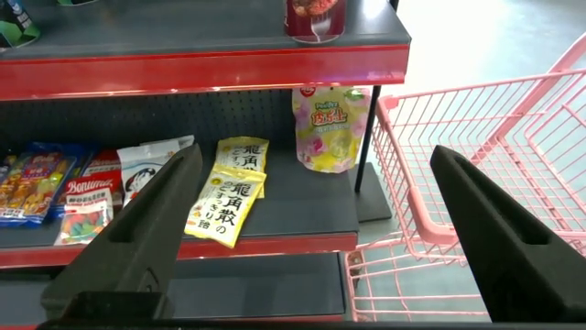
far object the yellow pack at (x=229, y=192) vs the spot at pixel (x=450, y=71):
the spot at pixel (x=450, y=71)
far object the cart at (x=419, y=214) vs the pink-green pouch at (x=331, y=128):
the pink-green pouch
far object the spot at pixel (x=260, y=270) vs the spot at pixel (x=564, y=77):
the spot at pixel (x=260, y=270)
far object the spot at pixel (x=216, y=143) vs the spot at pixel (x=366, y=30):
the spot at pixel (x=216, y=143)
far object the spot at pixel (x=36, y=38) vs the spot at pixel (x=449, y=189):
the spot at pixel (x=36, y=38)
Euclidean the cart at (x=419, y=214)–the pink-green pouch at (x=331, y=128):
316 mm
